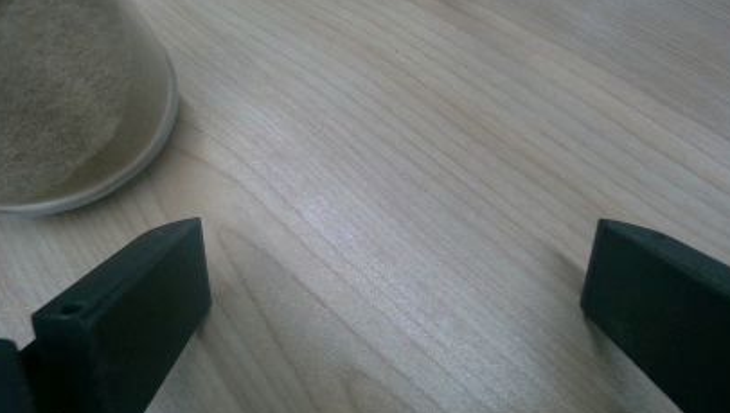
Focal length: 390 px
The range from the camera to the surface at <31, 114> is 10.3 centimetres.
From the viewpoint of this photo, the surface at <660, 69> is 18.0 centimetres away.
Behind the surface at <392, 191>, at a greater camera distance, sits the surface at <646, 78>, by 2.8 centimetres.
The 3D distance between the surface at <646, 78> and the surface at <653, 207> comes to 6.8 centimetres.
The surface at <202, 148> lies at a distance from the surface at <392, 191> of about 7.9 centimetres.
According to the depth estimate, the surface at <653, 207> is 14.9 centimetres from the camera.
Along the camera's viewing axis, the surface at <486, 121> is 16.5 centimetres out.
